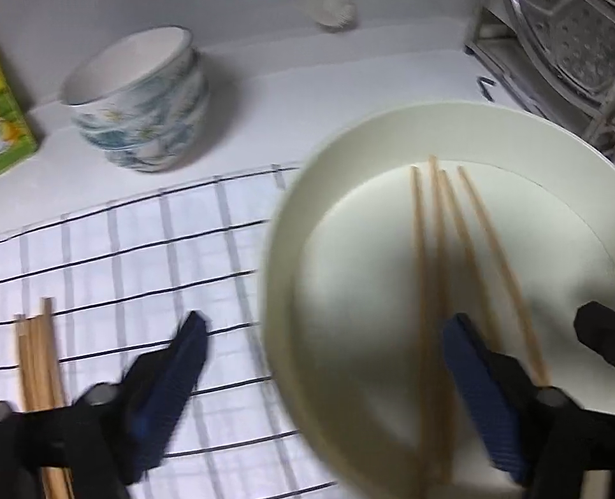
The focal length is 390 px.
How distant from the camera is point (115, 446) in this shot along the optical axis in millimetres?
66

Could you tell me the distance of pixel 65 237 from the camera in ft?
0.924

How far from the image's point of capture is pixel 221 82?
15.23 inches

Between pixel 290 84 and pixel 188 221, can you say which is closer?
pixel 188 221

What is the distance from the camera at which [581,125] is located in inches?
12.45

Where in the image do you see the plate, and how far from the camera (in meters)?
[329,184], 0.255 meters

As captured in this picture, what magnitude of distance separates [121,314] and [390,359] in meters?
0.190

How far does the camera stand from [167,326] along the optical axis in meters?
0.259

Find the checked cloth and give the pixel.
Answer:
(176, 248)

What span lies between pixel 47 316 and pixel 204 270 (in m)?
0.139

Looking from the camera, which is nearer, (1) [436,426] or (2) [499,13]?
(1) [436,426]

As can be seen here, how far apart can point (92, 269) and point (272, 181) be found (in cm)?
16.2

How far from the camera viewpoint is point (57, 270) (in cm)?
27.4

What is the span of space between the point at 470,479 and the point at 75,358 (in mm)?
274

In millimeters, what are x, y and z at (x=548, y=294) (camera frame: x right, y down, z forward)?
(170, 35, 239)

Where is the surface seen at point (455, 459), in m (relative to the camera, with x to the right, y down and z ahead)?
(0.083, 0.124, 0.192)

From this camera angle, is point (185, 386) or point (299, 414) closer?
point (185, 386)

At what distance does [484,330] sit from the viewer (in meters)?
0.230

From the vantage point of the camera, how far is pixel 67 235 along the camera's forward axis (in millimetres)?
282

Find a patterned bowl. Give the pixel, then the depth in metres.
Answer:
(141, 102), 0.242 metres
